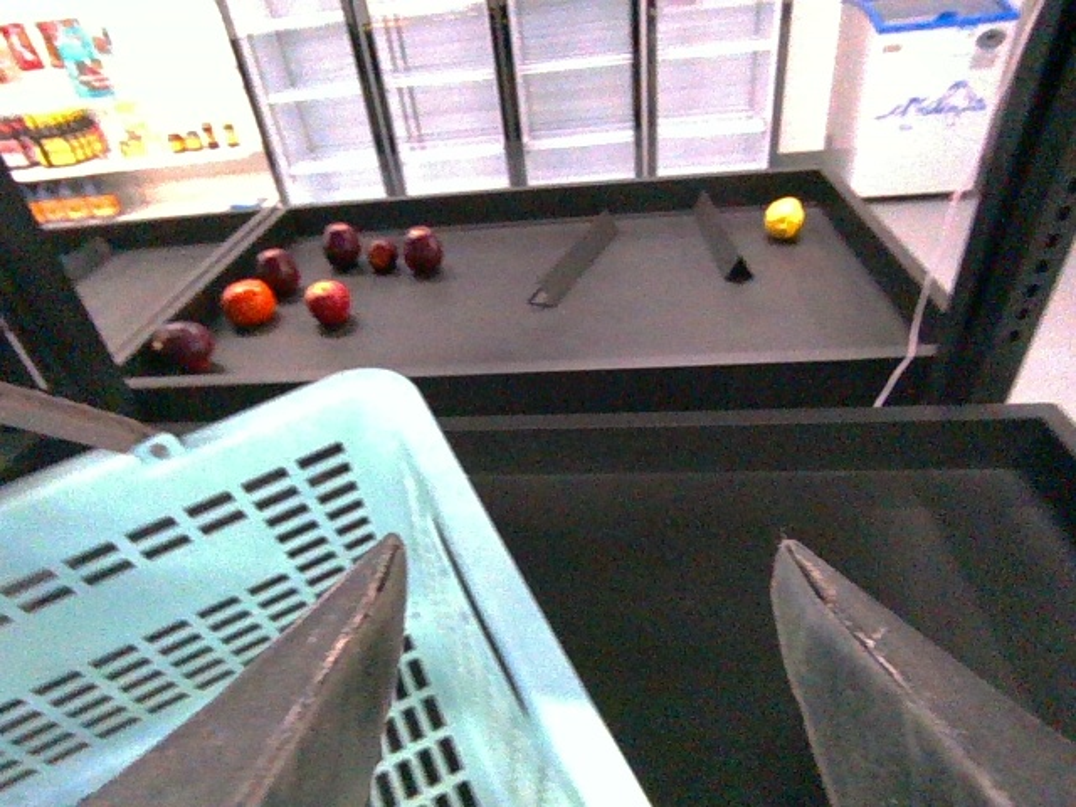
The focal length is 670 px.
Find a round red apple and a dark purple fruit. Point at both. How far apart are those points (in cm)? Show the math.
Round red apple: pixel (327, 298), depth ≈ 108.6 cm
Dark purple fruit: pixel (180, 343), depth ≈ 99.6 cm
Gap in the image plane ≈ 20.9 cm
Depth gap = 108.6 − 99.6 = 9.0 cm
Straight-line distance = √(gap in the image plane² + depth gap²) = √(20.9² + 9.0²) = 22.8 cm
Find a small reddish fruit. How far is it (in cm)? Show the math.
Position in the image: (247, 301)
Edges: (221, 303), (274, 303)
Size in pixels = 274 − 221 = 53 px
Physical size ≈ 8.5 cm
Depth = focal length × physical size / size in pixels = 670 × 8.5 / 53 = 107.5 cm
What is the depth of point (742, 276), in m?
1.12
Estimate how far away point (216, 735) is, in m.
0.06
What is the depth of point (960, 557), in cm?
64.0
